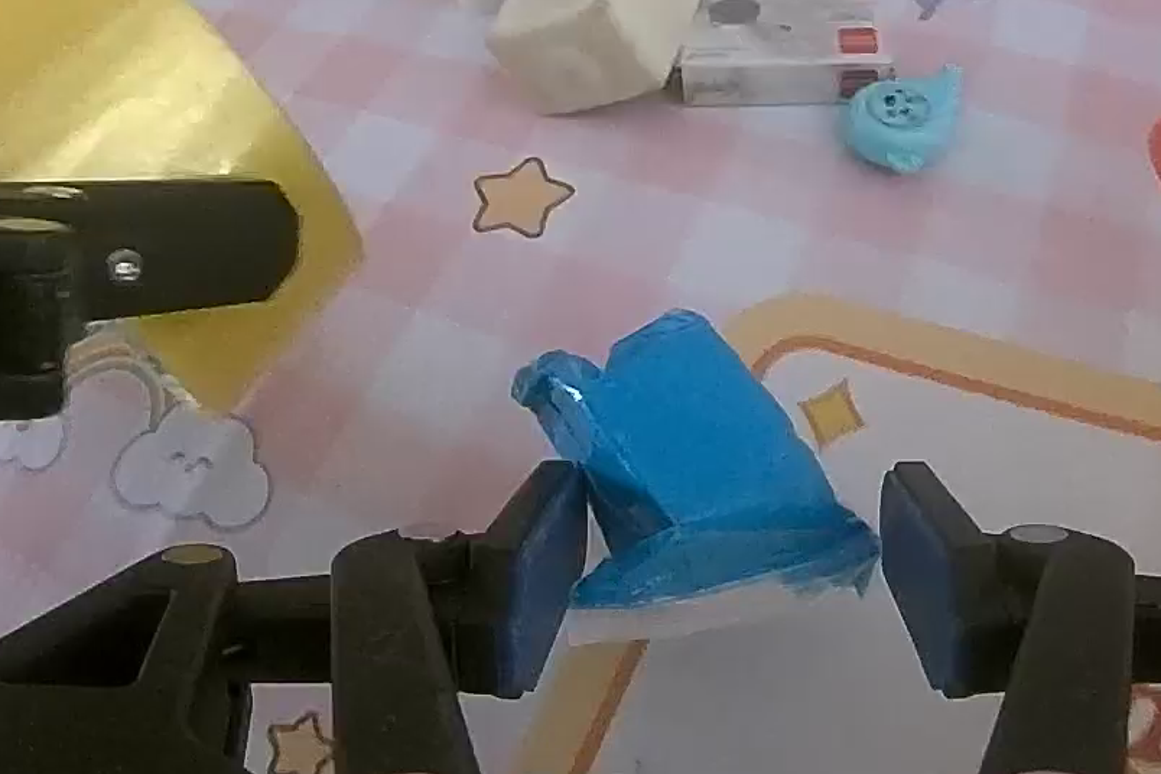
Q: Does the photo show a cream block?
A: Yep.
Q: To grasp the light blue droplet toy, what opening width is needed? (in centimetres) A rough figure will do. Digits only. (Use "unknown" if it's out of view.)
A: 3
